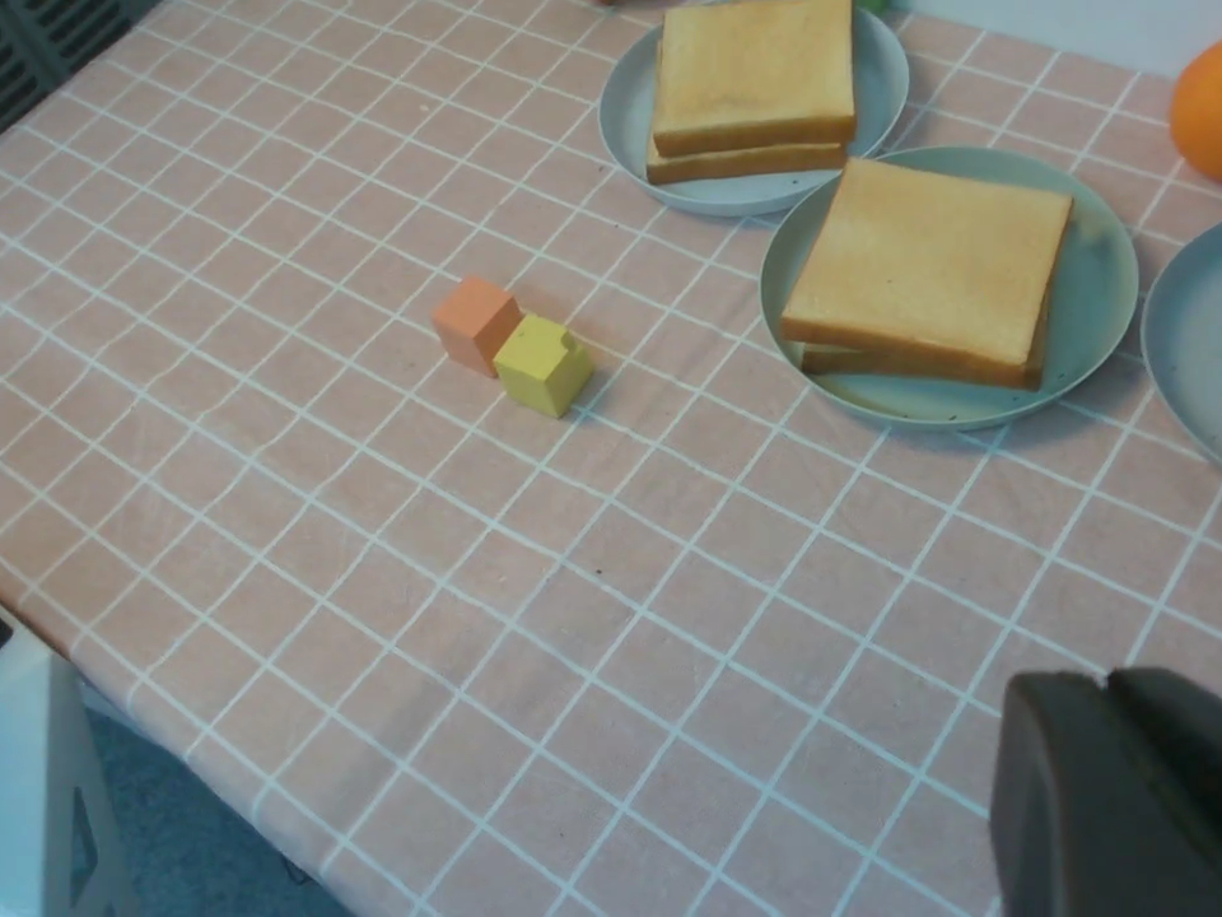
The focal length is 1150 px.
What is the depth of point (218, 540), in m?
0.616
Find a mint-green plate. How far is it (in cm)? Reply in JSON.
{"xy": [1096, 282], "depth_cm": 59.6}
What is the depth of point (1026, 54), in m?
0.708
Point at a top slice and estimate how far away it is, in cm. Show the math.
Location: (756, 78)
Edges: (657, 80), (851, 74)
Span in pixels = sqrt((851 - 657)**2 + (80 - 74)**2) = 194 px
True span ~ 10.9 cm
Distance = focal length * true span / span in pixels = 1150 * 10.9 / 194 = 64.6 cm
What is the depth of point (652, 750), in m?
0.508
